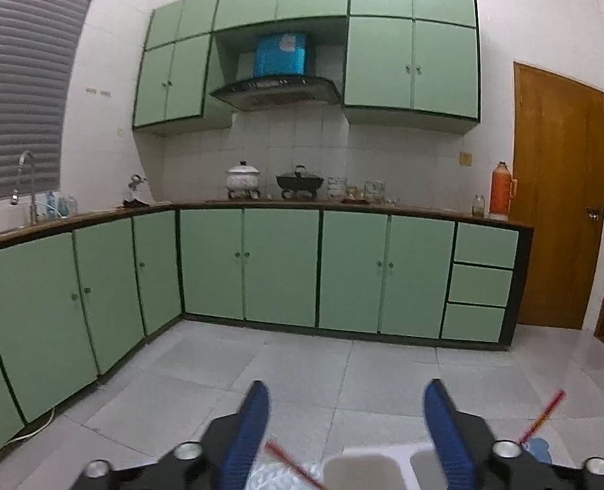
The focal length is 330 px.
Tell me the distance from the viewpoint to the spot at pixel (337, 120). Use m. About 2.24 m.
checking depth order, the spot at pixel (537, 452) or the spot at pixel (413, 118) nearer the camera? The spot at pixel (537, 452).
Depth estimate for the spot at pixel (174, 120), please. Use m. About 2.08 m.
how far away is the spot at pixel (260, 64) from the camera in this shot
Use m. About 2.01 m.
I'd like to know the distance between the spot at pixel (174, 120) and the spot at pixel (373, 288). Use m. About 1.75 m.
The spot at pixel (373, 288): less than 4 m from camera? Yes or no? Yes.
